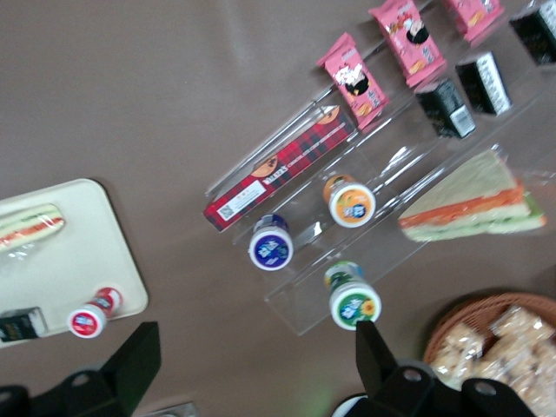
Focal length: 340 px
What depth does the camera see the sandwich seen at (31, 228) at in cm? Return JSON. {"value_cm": 56.3}
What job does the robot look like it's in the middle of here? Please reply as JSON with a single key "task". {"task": "moving packaged food and small bottles between a clear display rack and a cream tray"}
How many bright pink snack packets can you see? three pink packets
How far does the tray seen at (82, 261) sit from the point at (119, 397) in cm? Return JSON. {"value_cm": 59.4}
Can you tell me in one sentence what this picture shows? Black gripper fingers hover over a grayish-brown table holding a clear rack of packaged snacks, small bottles and a sandwich, with a cream tray of similar items on the left and a woven basket of wrapped food on the right.
